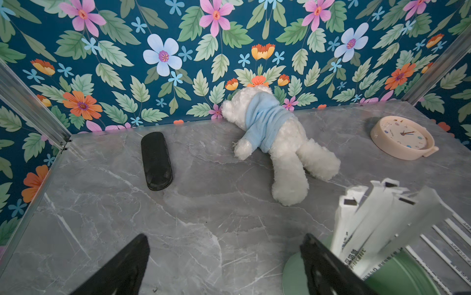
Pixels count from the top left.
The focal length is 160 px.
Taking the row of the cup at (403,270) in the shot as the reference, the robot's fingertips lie above it.
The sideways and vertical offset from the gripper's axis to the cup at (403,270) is 18 cm right and 9 cm down.
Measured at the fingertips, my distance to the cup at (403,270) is 21 cm.
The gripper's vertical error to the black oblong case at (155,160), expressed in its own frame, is 11 cm down.
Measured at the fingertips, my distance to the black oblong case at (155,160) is 34 cm.
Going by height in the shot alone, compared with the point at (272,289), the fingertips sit higher.
